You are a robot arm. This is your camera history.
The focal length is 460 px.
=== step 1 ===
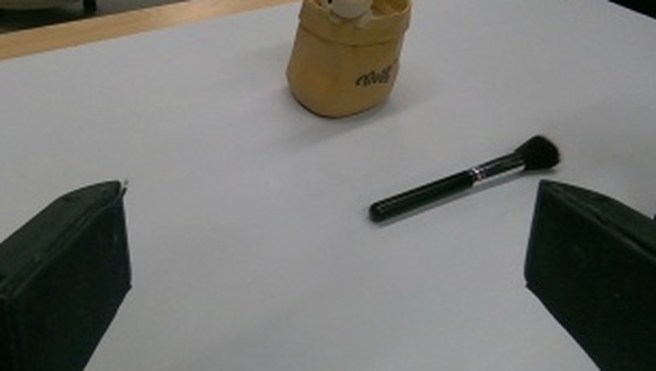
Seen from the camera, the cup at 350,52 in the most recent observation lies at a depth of twelve inches.
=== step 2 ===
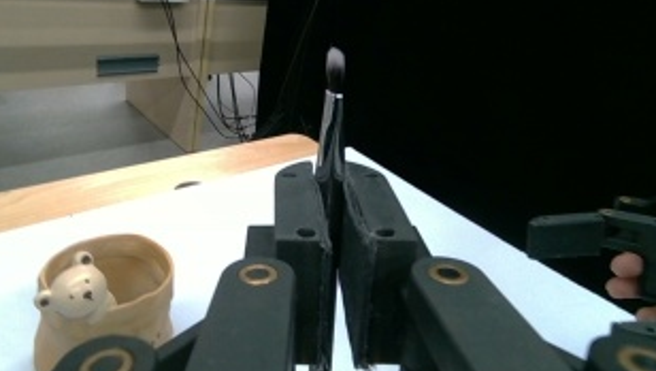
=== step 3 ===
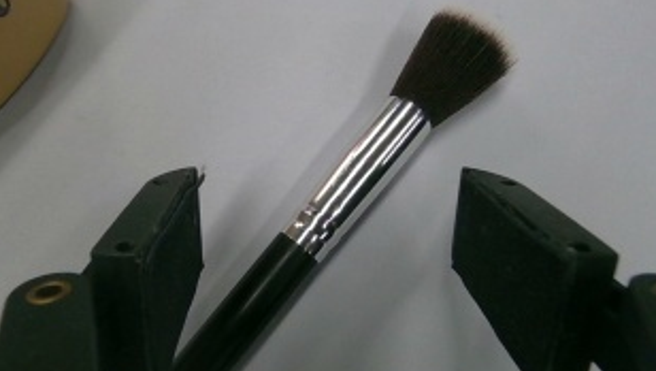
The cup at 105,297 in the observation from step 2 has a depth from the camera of nine inches.
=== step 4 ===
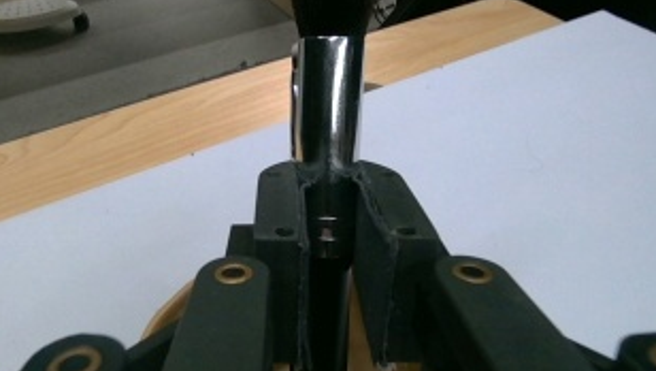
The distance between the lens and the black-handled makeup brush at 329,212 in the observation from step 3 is four inches.
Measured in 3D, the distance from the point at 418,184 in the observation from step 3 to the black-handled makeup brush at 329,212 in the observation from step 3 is one inch.
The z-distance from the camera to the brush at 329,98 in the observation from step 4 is three inches.
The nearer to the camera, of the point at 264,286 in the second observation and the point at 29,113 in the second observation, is the point at 264,286 in the second observation.
